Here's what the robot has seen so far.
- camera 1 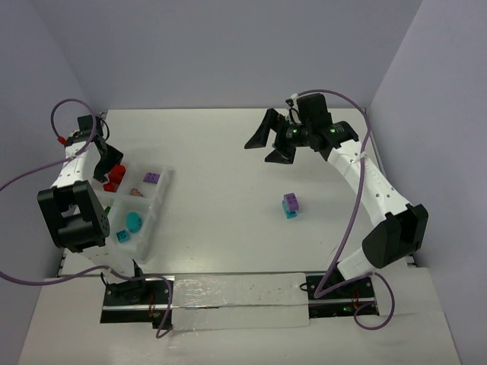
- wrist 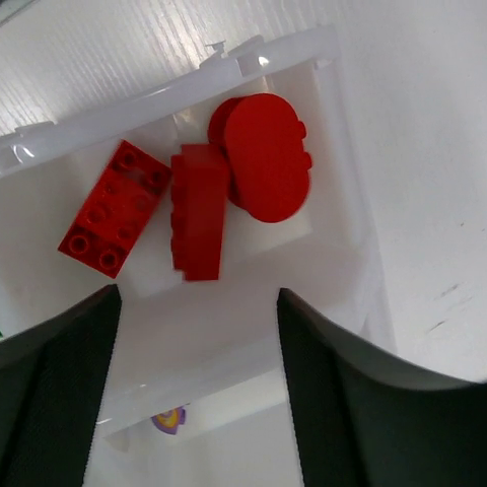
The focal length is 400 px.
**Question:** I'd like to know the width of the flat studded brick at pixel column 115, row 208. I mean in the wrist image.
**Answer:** Best guess: 1.3 inches.

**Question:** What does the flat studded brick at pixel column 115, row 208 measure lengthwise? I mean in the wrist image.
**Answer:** I'd guess 2.5 inches.

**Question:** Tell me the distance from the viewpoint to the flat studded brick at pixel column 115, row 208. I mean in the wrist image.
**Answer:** Around 7.9 inches.

